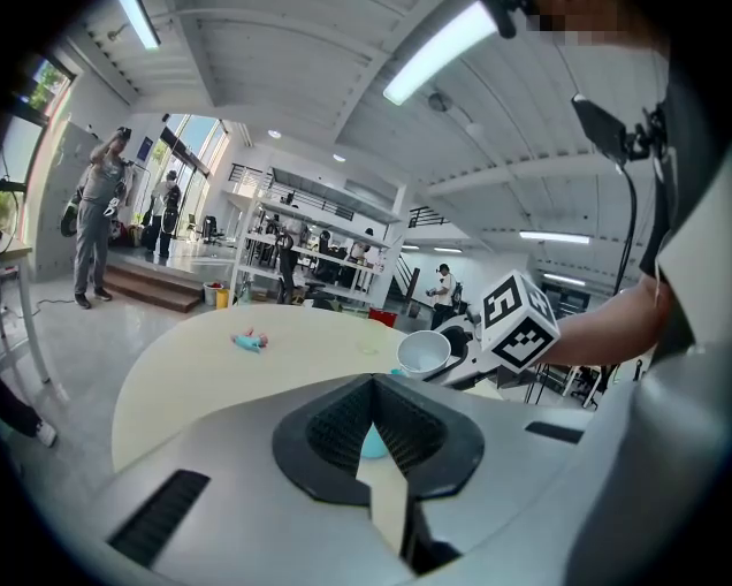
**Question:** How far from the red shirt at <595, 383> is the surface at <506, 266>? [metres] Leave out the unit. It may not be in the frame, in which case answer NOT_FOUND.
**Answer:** NOT_FOUND

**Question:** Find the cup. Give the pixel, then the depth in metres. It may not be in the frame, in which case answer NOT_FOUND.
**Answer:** <425, 352>, 0.3 metres

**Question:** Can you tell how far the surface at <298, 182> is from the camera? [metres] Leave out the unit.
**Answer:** 1.9

